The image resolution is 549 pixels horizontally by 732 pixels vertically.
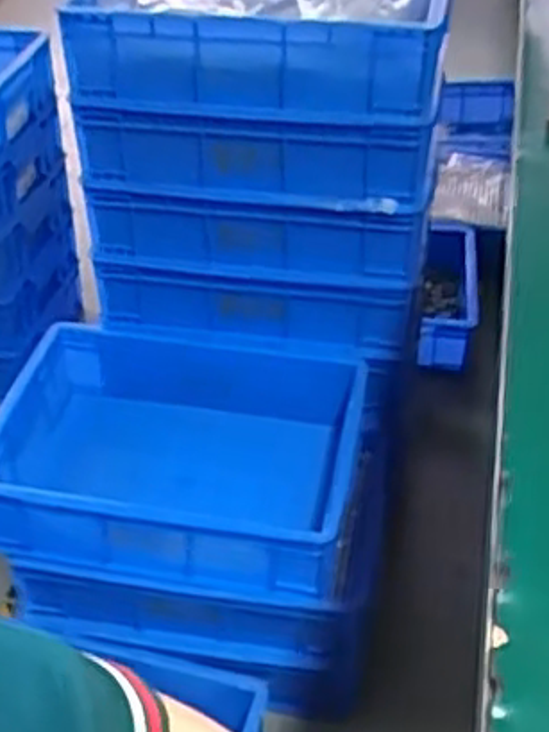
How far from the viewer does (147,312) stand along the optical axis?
130.6 centimetres

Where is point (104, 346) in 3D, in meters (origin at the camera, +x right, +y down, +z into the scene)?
(-0.217, -0.025, 1.333)

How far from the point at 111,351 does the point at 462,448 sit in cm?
54.6

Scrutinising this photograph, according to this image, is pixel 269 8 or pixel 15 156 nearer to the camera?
pixel 269 8

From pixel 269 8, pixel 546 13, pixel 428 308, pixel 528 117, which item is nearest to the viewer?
pixel 528 117

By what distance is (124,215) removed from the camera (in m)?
1.23

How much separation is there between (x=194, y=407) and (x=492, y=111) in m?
1.34

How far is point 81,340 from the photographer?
132.5 centimetres

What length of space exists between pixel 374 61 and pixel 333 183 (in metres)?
0.15

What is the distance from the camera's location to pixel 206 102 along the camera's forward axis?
3.677 ft

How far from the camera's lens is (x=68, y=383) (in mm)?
1321

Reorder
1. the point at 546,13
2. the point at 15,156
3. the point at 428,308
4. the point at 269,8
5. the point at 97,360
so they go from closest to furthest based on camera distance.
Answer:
the point at 546,13 → the point at 269,8 → the point at 97,360 → the point at 15,156 → the point at 428,308

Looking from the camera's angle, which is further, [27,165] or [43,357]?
[27,165]

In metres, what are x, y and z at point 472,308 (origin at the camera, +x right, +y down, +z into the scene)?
(0.342, -0.099, 1.838)

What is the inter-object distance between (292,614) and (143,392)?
0.36 m

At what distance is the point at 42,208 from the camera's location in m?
1.67

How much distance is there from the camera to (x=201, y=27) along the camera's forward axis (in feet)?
3.55

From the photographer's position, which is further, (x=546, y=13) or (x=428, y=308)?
(x=428, y=308)

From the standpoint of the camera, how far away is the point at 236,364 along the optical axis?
1.31m

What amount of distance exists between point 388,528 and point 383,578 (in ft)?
0.23

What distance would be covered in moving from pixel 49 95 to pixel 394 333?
2.313 ft

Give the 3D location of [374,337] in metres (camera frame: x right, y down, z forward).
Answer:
(0.118, -0.034, 1.258)

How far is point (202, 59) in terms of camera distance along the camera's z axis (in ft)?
3.62
